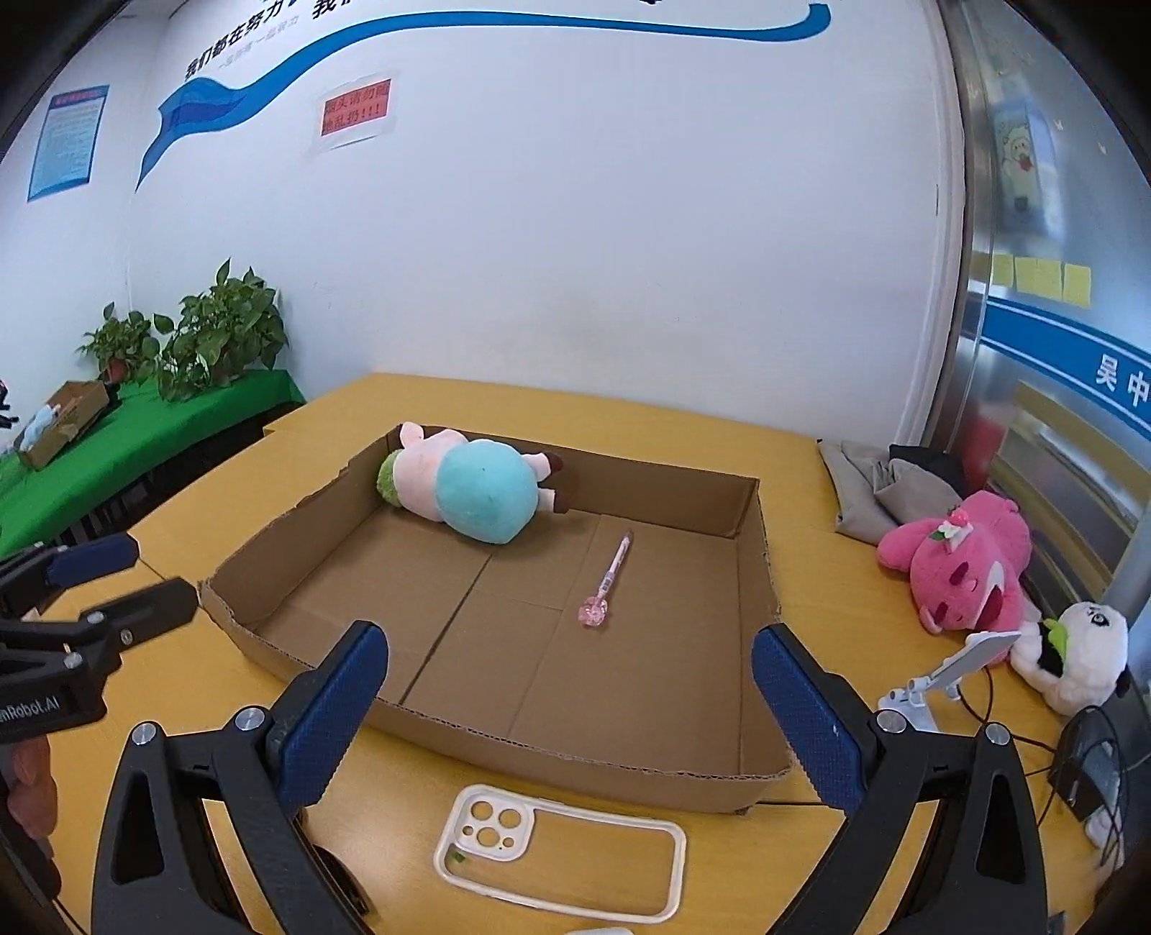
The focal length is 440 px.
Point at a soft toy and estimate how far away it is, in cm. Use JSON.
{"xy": [477, 488], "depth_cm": 42.4}
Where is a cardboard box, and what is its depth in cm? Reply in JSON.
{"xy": [645, 709], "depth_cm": 31.0}
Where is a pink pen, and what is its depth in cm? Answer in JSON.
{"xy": [593, 611], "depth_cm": 38.0}
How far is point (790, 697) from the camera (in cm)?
8.4
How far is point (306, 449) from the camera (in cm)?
65.5
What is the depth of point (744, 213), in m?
0.70
